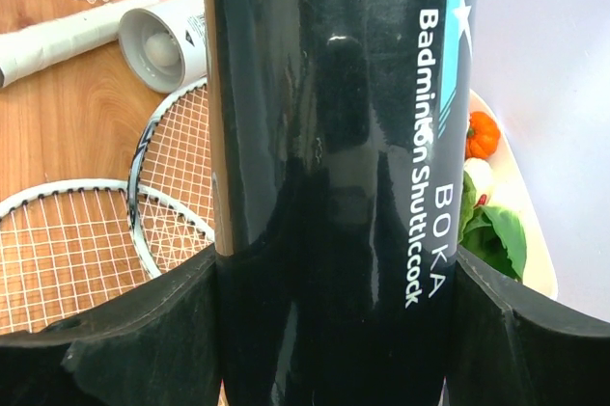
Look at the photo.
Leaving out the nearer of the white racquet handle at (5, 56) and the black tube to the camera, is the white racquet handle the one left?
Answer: yes
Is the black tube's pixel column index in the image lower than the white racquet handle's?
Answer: no
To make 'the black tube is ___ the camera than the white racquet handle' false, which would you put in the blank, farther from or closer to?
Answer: farther from
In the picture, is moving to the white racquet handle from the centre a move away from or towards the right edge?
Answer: away from
